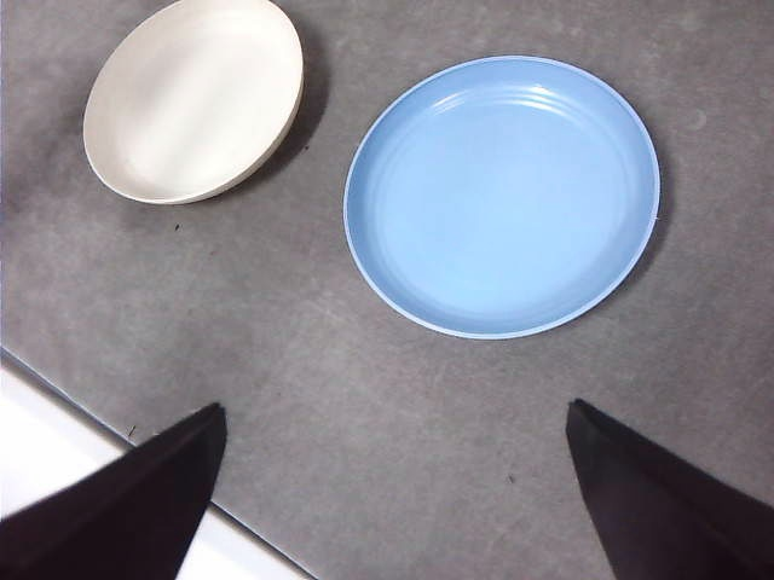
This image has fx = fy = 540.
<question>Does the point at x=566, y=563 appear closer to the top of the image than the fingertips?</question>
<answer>no</answer>
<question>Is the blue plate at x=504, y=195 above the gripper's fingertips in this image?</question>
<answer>yes</answer>
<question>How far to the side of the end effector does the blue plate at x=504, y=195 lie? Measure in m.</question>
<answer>right: 0.073 m</answer>
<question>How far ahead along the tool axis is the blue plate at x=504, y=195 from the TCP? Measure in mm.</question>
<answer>263 mm</answer>
